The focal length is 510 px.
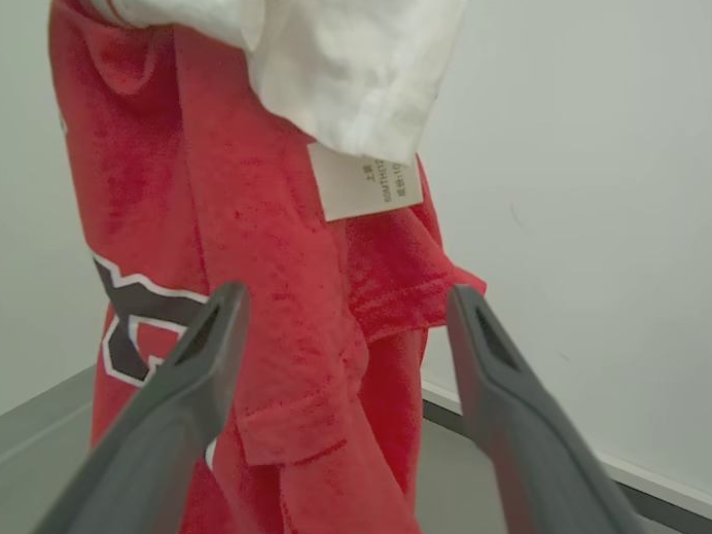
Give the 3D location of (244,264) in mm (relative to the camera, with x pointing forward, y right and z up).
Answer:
(145, -32, 0)

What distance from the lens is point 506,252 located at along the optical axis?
60.5cm

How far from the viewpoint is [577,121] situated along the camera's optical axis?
1.626 ft

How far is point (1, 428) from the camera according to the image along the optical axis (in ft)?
2.419

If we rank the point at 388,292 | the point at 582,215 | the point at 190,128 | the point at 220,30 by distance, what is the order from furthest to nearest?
the point at 582,215 > the point at 388,292 > the point at 190,128 > the point at 220,30

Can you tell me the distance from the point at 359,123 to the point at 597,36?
431 millimetres

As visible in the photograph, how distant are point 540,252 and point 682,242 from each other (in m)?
0.142

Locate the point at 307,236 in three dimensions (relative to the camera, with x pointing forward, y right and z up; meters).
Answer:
(0.149, -0.015, 0.009)

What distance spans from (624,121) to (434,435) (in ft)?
1.602

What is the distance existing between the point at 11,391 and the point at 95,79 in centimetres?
75.8

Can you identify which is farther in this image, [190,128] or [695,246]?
[695,246]

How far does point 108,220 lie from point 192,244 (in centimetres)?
2.8

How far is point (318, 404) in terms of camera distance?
14.7cm

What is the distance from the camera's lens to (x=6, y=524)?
0.650m

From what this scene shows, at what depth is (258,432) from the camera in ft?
0.482

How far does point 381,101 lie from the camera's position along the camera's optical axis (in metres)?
0.129

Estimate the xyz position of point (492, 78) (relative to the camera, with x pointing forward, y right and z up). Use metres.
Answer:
(0.526, 0.147, 0.203)

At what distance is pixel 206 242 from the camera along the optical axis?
0.146 metres

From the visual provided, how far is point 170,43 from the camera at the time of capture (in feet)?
0.450

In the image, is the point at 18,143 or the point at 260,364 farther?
the point at 18,143

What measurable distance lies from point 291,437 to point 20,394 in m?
0.771

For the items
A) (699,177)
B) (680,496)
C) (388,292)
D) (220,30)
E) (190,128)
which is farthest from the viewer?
(680,496)
